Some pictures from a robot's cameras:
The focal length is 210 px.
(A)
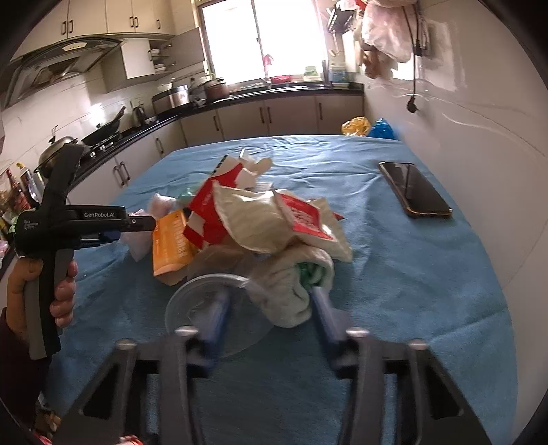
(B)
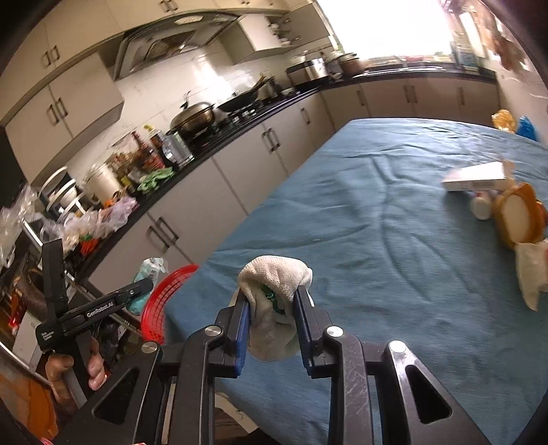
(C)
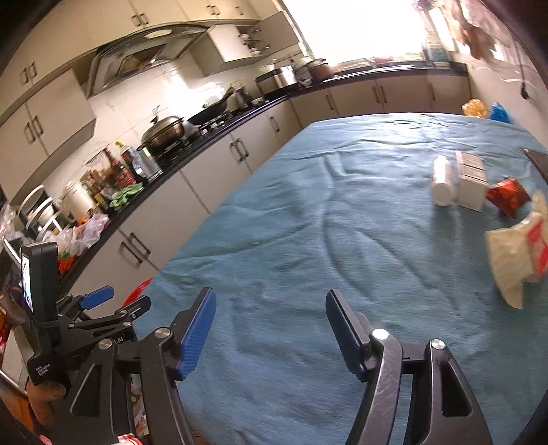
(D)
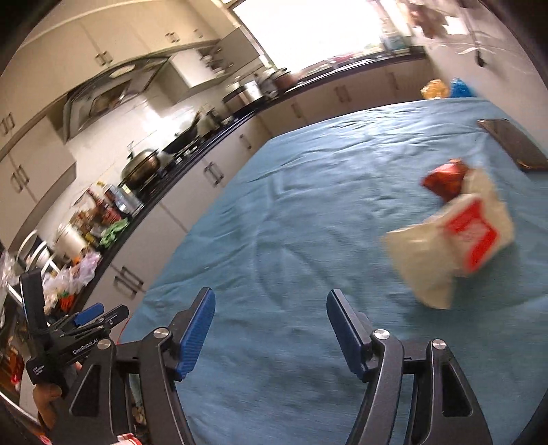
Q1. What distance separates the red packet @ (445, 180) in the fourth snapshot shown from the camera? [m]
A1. About 0.144 meters.

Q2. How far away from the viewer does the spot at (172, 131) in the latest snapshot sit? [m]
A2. Depth: 1.514 meters.

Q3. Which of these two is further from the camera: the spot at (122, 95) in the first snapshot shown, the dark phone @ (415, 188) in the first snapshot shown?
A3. The spot at (122, 95) in the first snapshot shown is more distant.

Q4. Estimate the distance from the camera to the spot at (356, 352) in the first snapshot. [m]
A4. 0.065 meters.

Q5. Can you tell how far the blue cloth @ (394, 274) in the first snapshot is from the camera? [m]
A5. Approximately 0.174 meters.

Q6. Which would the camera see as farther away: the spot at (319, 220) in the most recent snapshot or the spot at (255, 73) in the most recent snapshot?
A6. Farther: the spot at (255, 73) in the most recent snapshot

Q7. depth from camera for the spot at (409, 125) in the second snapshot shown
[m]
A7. Roughly 0.395 meters from the viewpoint.

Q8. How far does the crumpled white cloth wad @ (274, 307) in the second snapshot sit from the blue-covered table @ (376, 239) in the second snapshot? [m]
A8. Roughly 0.166 meters.

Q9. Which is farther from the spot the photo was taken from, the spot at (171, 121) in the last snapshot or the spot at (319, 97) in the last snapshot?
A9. The spot at (171, 121) in the last snapshot, by depth.

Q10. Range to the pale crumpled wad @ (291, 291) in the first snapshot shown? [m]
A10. It's about 0.143 meters away.

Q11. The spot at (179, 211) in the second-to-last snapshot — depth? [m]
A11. 0.918 meters or so.

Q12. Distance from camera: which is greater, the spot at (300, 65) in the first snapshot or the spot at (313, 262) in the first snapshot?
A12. The spot at (300, 65) in the first snapshot lies farther out.

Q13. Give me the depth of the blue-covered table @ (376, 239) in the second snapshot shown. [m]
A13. 0.221 meters from the camera.

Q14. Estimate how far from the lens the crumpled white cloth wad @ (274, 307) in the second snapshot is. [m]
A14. Its depth is about 0.114 meters.

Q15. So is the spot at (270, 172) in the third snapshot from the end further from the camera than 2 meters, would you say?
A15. No.

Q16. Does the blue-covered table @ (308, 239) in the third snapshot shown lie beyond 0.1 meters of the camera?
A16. Yes.

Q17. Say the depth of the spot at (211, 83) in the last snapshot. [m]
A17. That's 1.593 meters.

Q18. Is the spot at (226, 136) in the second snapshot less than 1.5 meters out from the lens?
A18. Yes.

